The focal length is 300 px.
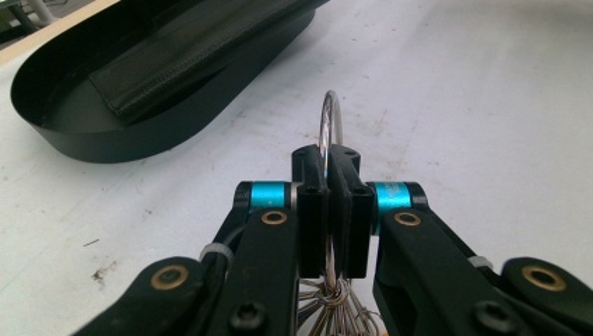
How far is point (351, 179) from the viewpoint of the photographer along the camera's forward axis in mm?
88

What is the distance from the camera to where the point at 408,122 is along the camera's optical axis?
0.707 feet

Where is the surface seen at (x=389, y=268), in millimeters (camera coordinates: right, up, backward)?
(22, -24, -73)

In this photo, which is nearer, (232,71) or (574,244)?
(574,244)

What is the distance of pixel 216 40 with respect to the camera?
0.674ft

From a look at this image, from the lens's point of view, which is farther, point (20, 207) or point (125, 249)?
point (20, 207)

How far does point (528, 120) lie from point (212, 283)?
241 mm

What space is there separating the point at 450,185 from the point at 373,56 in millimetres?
137

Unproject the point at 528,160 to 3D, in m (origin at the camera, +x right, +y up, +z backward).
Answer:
(0.147, 0.005, -0.192)

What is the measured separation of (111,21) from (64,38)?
46 mm

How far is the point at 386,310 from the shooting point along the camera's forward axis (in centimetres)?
7.4

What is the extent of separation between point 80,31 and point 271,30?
0.17 meters

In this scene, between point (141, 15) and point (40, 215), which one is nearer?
point (40, 215)

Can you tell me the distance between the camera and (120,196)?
0.19m

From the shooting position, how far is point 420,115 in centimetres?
21.9

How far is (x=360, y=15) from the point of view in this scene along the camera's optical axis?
1.005 ft

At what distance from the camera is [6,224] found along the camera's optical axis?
0.598ft
